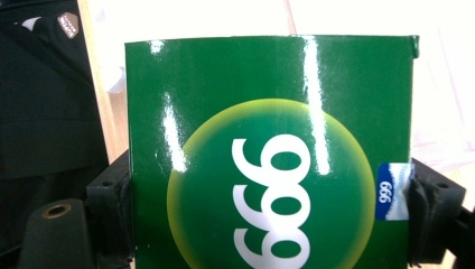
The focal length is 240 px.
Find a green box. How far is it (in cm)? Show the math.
Location: (269, 116)
Edge pixels: (130, 152), (408, 152)
Span in the image = 408 − 130 = 278 px
Physical span ≈ 7.6 cm
Depth = focal length × physical span / span in the image = 240 × 7.6 / 278 = 6.6 cm
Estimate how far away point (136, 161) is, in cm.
6.8
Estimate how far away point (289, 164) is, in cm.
6.5
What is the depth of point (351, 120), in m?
0.064
